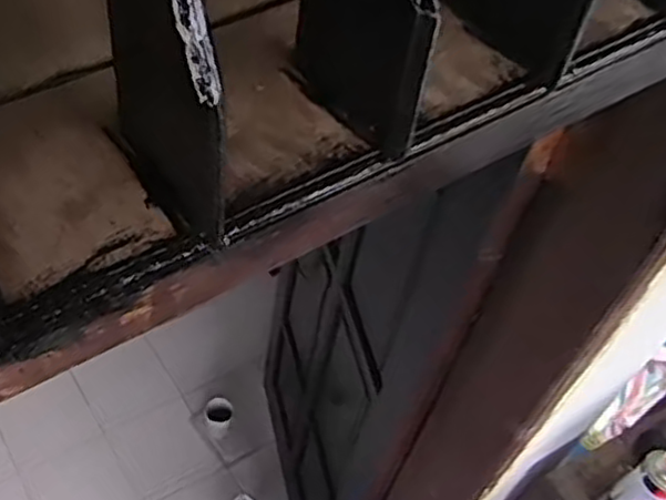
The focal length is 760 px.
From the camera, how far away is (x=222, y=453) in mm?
2472

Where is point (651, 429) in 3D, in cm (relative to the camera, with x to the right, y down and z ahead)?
(51.9, 30.2, 138.9)

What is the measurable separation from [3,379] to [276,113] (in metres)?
0.18

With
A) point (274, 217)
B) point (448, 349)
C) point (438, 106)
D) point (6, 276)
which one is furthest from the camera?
point (448, 349)

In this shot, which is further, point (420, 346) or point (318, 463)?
point (318, 463)

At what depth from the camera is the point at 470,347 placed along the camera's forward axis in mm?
1281

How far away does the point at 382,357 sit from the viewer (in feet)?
4.64

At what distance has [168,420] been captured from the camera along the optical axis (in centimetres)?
244.0

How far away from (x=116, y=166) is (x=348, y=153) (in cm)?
11.0

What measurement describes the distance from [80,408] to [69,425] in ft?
0.21

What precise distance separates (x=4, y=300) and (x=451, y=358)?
3.521ft

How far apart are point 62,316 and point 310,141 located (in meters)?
0.15

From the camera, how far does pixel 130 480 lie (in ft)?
7.46

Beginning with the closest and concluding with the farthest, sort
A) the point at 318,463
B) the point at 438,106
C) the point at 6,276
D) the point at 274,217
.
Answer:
the point at 6,276 < the point at 274,217 < the point at 438,106 < the point at 318,463

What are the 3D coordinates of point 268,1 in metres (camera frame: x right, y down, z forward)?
(-0.038, -0.141, 0.442)

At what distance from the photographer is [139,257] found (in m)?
0.32

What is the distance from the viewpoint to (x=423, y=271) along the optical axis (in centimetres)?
124.6

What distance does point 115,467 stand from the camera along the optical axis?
7.474 ft

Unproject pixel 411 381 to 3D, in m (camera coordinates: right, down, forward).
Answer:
(0.133, 0.232, 1.381)

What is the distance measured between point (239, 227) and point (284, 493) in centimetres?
230.9

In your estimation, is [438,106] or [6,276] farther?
[438,106]

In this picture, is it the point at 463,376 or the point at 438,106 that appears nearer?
the point at 438,106

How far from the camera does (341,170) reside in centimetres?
36.8
